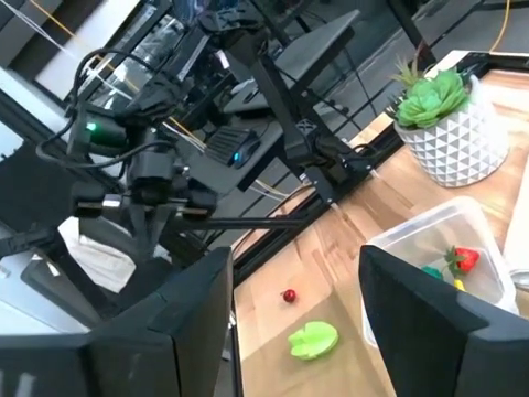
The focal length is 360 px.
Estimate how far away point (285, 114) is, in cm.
70.5
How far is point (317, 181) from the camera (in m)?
0.858
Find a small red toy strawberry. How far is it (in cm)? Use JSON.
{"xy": [462, 258], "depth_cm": 44.1}
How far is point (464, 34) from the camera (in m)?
2.853
